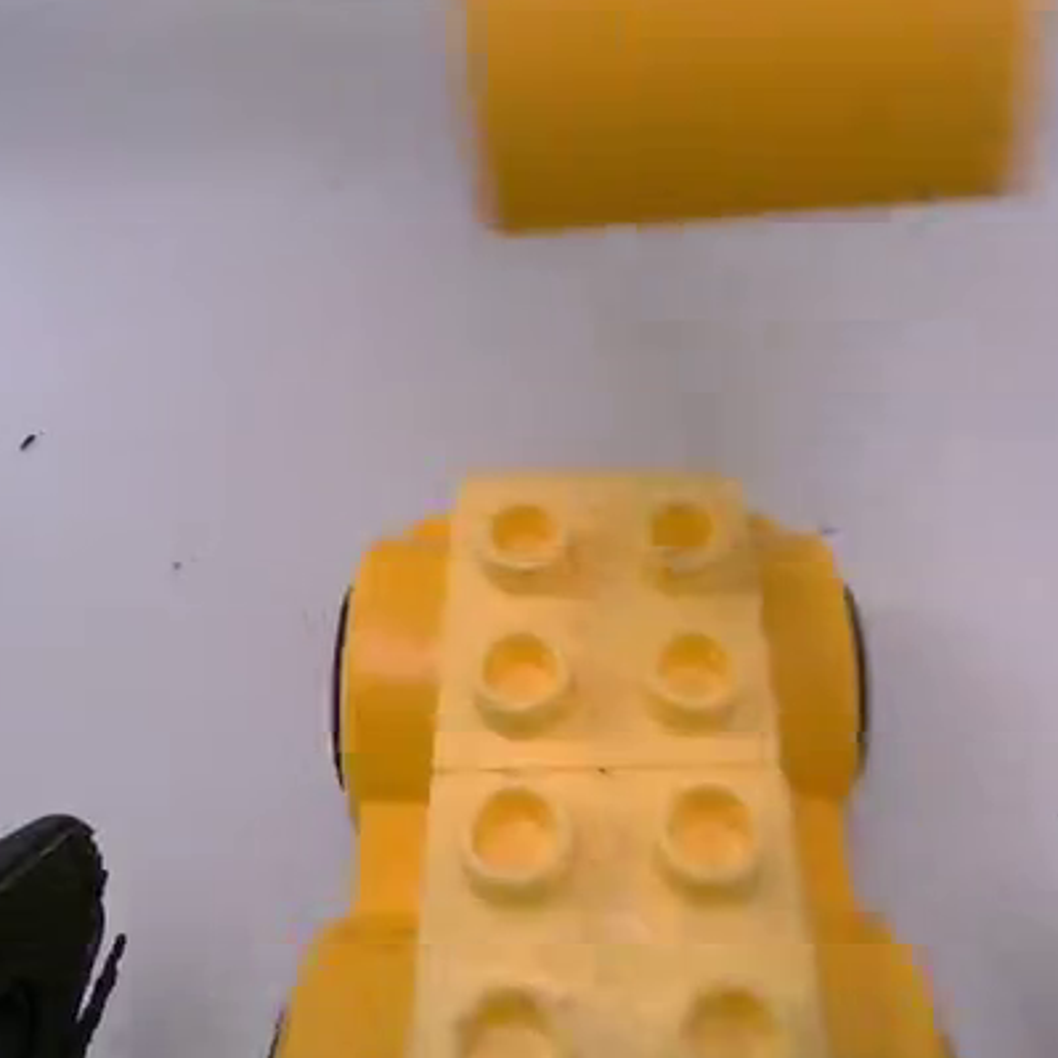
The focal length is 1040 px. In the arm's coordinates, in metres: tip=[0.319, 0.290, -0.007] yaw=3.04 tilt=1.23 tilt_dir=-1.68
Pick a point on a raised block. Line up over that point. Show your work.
Raised block: at (751, 27)
Where the gripper would land: (604, 871)
Error right in the image ≈ 0.006 m
Error up in the image ≈ 0.019 m
Image right, in the arm's axes = (cos(yaw), sin(yaw)) = (cos(3.04), sin(3.04)) = (-0.995, 0.101)
Image up, in the arm's axes = (-sin(yaw), cos(yaw)) = (-0.101, -0.995)
Move = error right × image right + error up × image up = 0.006 × (-0.995, 0.101) + 0.019 × (-0.101, -0.995) = (-0.008, -0.018) m
New position = tip + move = (0.319, 0.290) + (-0.008, -0.018) = (0.311, 0.272) m
Length of the move = √((-0.008)² + (-0.018)²) = 0.01970 m
Already lined up (within 0.02 m)? 0.01970 < 0.02, so yes
